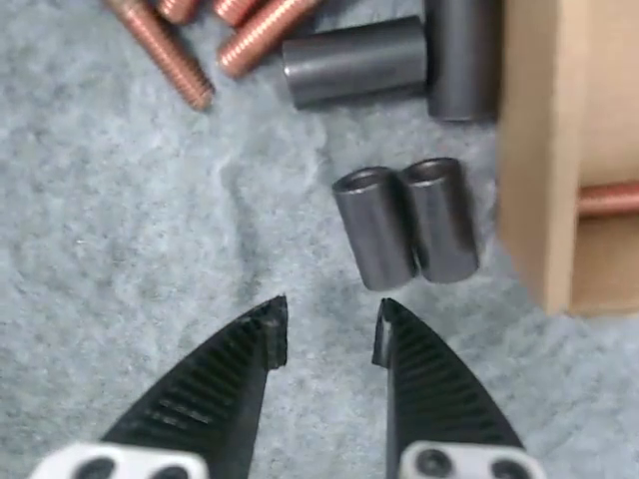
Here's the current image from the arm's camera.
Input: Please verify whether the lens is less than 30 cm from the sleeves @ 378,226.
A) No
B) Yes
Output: B
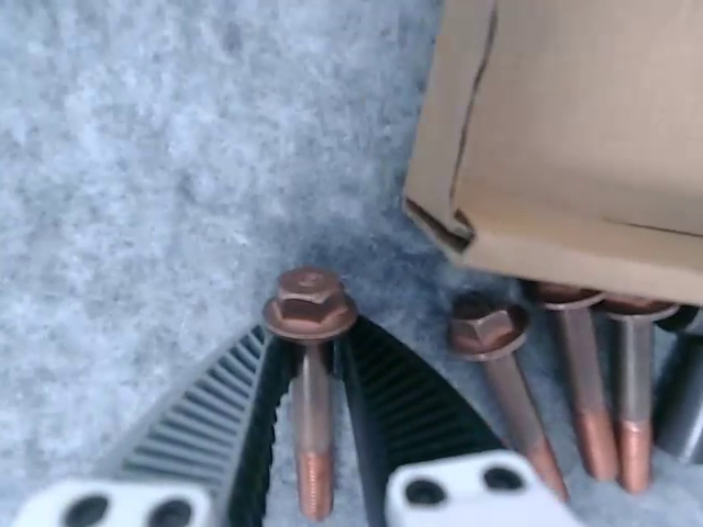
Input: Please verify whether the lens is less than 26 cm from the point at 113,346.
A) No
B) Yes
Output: B
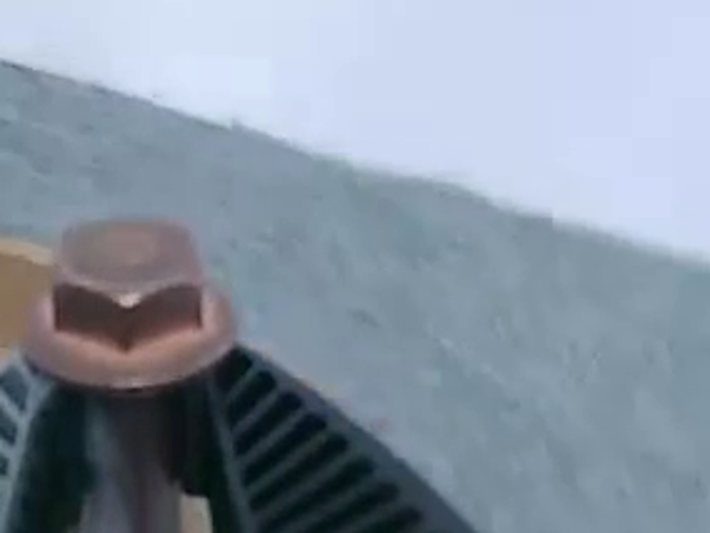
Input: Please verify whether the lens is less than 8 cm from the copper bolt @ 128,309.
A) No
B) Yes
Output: A
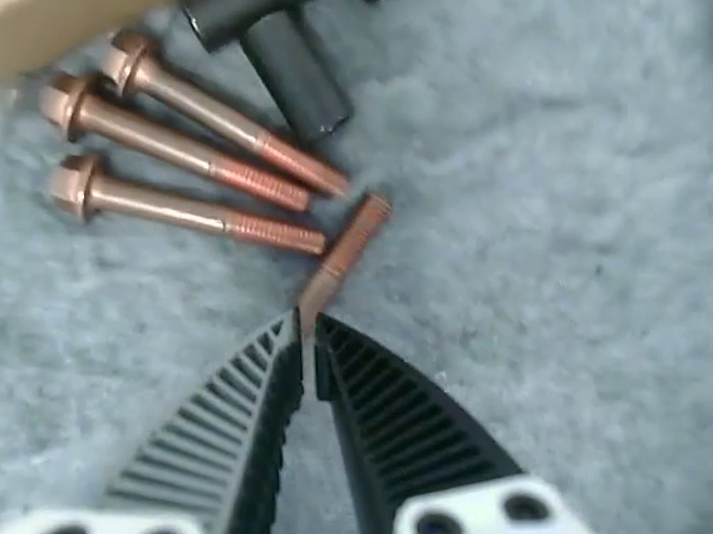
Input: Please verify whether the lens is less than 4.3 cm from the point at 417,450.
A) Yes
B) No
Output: B
